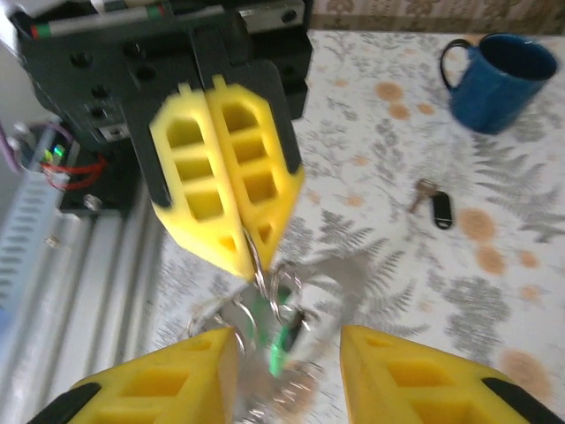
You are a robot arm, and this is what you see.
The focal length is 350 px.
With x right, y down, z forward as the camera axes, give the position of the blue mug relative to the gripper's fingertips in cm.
(23.0, -17.3, 28.7)

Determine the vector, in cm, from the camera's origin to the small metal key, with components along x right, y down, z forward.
(15.7, -2.5, 38.2)

